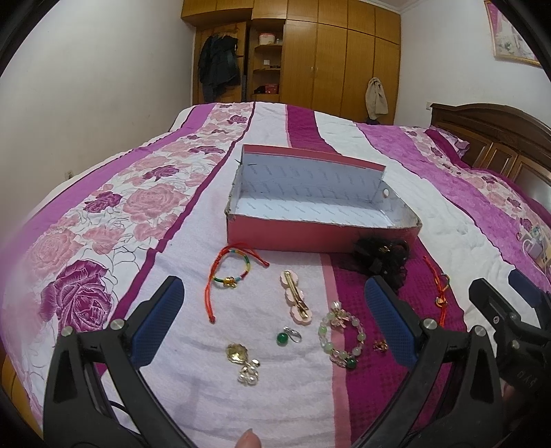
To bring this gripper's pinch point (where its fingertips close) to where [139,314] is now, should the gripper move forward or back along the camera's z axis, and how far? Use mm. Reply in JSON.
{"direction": "back", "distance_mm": 64}

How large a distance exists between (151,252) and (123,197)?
0.632ft

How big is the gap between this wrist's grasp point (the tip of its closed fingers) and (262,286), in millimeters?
86

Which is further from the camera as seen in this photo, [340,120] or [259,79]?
[259,79]

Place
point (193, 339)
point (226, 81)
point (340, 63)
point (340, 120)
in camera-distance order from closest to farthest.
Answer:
point (193, 339), point (340, 120), point (340, 63), point (226, 81)

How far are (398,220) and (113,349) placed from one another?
389 millimetres

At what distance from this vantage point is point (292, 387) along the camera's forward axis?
4.94 inches

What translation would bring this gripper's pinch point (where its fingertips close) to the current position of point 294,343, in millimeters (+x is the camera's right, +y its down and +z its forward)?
(20, 72, 28)

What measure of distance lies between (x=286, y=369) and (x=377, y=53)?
124.80 inches

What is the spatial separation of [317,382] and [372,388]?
0.159 ft

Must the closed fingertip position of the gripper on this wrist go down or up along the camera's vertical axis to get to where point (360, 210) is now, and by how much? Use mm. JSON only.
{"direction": "up", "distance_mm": 50}

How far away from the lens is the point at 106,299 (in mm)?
159

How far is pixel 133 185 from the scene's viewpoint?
1.218 ft

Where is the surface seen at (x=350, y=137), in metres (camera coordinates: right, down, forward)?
(0.426, -0.443, 1.037)

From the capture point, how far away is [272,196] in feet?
1.24

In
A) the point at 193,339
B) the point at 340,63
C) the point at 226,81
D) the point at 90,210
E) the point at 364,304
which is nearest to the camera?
the point at 193,339

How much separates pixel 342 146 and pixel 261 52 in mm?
2560

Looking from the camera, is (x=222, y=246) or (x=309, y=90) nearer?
(x=222, y=246)

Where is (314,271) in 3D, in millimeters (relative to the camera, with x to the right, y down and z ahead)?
(48, 59, 230)

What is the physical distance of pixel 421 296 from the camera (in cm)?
19.5

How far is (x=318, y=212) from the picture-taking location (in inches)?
13.43

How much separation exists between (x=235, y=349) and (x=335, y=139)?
3.409 feet

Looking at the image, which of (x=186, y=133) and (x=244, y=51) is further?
(x=244, y=51)

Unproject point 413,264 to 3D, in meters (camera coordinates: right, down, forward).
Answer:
(0.201, 0.064, 0.246)

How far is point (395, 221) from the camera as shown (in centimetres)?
32.8

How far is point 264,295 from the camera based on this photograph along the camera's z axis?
0.20 m

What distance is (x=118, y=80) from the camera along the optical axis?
3.871 ft
